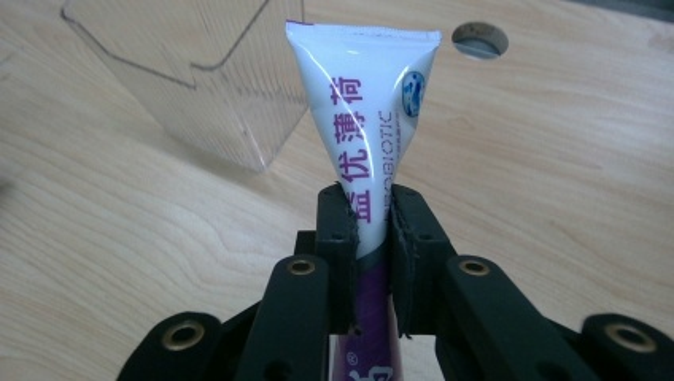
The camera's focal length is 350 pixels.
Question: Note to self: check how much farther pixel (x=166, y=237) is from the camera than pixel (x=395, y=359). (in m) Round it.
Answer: 0.15

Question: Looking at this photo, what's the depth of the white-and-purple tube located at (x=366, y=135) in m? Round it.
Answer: 0.09

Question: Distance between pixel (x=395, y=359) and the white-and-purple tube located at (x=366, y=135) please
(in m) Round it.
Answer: 0.06

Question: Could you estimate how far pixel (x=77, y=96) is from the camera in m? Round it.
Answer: 0.30

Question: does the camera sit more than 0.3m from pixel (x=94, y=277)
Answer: no

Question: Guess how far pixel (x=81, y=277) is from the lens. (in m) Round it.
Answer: 0.23

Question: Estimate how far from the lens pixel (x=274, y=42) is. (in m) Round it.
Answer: 0.19

